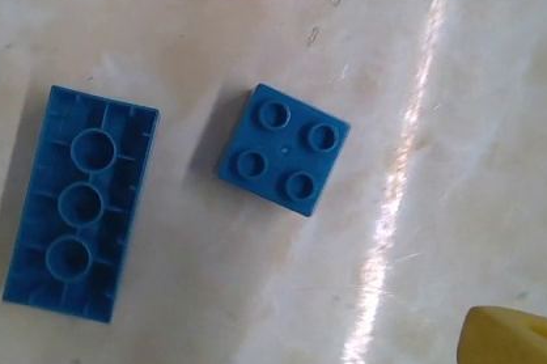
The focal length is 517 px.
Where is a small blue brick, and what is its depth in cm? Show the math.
Location: (284, 148)
Endpoints: (234, 128), (332, 171)
Span in the image = sqrt((332 - 234)^2 + (171 - 128)^2) = 107 px
Physical span: about 3.2 cm
Depth = focal length * physical span / span in the image = 517 * 3.2 / 107 = 15.5 cm
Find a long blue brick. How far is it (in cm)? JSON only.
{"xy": [81, 203], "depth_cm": 15.2}
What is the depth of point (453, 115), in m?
0.18
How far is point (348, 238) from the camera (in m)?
0.18
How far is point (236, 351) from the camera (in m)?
0.17
